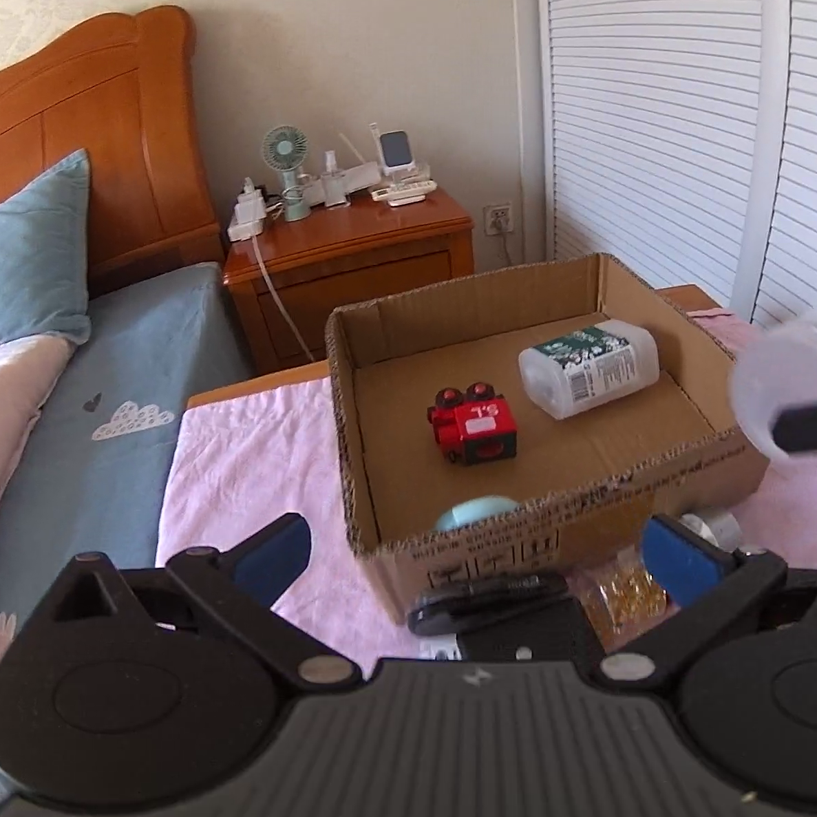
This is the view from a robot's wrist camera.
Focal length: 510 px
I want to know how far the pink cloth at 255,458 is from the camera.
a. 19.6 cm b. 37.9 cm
b.

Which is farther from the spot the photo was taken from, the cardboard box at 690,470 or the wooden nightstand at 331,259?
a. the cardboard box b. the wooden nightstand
b.

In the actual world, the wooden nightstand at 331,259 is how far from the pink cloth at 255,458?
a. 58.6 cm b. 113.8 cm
a.

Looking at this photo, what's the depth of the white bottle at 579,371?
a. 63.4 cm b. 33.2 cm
b.

